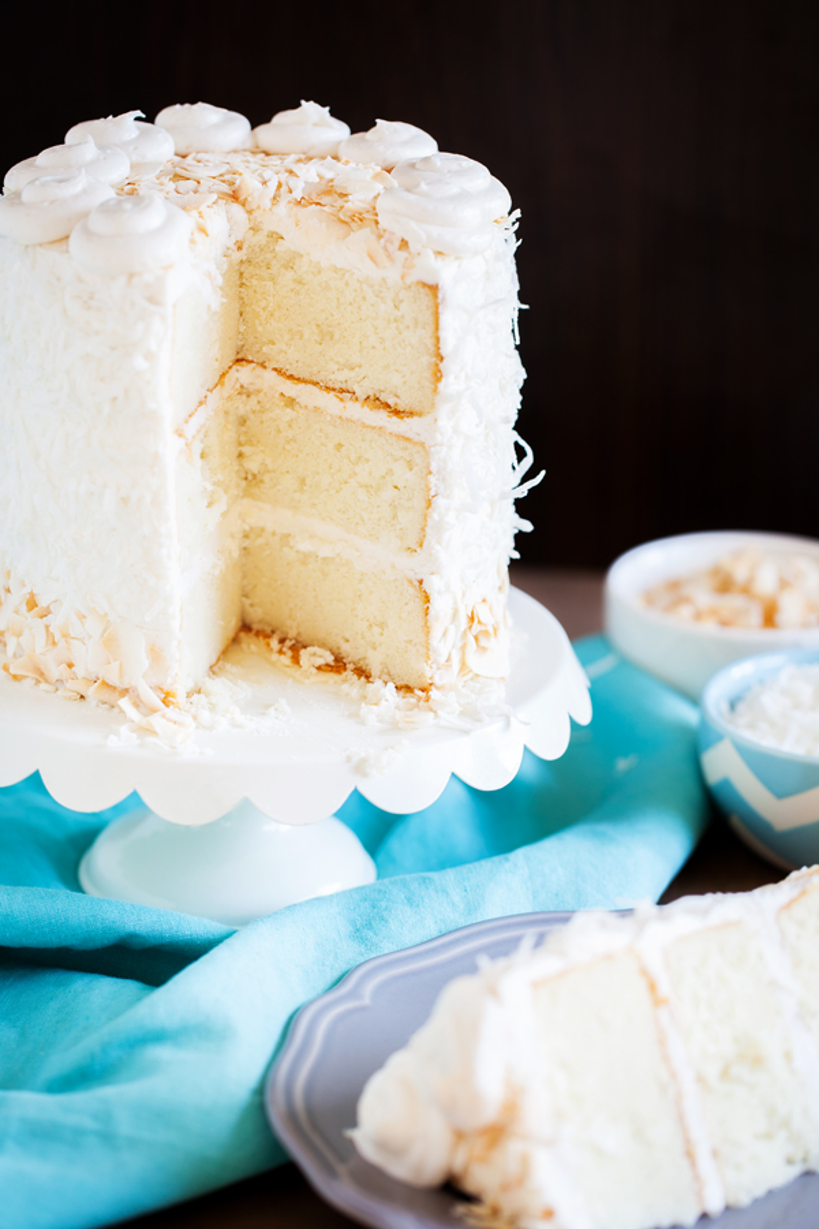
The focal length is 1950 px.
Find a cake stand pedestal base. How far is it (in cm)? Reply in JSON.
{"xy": [224, 865], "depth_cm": 65.6}
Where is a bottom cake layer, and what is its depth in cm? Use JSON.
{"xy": [336, 606], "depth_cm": 66.9}
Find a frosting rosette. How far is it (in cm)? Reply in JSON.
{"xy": [444, 204], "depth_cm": 59.0}
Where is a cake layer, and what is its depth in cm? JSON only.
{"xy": [339, 325], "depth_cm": 63.2}
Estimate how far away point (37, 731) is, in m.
0.60
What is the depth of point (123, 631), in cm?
61.8
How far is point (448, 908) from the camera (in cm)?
63.1
